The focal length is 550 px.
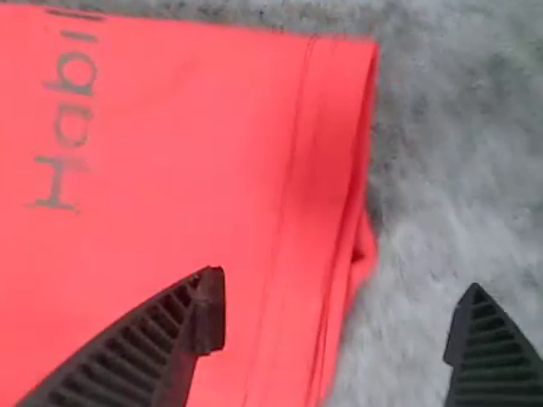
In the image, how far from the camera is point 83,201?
18.2cm

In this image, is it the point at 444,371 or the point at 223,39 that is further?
the point at 444,371

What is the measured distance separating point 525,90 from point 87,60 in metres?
0.139

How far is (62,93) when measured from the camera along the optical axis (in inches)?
6.90

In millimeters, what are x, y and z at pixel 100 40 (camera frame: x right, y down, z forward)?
(-54, -51, 172)

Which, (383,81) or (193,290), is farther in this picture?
(383,81)

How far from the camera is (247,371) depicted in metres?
0.187

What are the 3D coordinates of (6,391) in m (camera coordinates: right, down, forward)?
(-0.094, 0.067, 0.196)

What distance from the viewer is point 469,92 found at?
6.93 inches

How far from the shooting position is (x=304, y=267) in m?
0.177

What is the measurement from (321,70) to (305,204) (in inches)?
1.63

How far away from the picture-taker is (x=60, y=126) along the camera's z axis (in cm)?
17.8

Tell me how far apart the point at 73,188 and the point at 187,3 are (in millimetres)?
71

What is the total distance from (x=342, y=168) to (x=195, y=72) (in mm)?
55

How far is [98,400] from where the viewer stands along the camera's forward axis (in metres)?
0.088

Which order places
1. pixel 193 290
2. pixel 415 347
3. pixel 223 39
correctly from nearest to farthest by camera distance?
pixel 193 290
pixel 223 39
pixel 415 347

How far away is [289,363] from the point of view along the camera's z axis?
7.22 inches

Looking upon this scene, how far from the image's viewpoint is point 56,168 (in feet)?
0.593

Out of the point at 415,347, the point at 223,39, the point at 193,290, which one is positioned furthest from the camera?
the point at 415,347

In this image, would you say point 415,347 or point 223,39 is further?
point 415,347

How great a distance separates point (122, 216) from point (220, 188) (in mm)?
35

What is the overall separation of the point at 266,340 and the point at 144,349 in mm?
86

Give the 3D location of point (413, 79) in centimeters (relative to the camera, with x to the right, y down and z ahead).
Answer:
(4.5, -4.0, 17.6)
